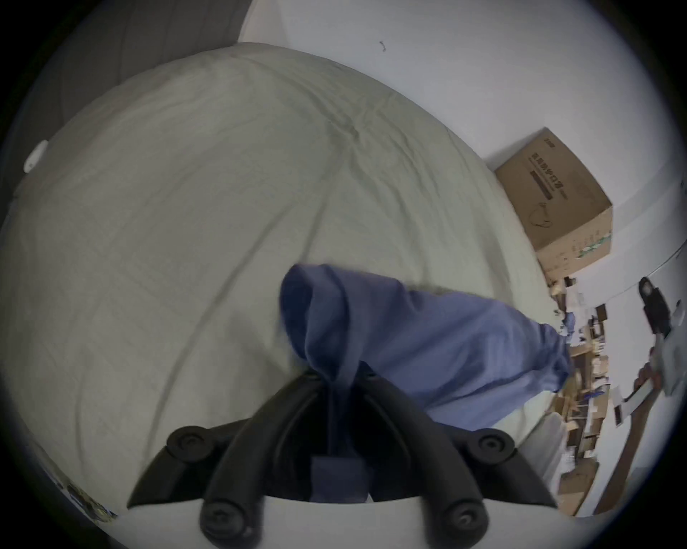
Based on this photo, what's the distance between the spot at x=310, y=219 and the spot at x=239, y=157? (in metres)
0.087 metres.
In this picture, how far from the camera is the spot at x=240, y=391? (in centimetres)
8.4 centimetres.
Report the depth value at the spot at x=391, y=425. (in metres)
0.057 metres.
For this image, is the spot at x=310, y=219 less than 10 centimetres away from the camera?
Nope.
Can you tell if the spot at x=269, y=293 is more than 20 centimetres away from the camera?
Nope.
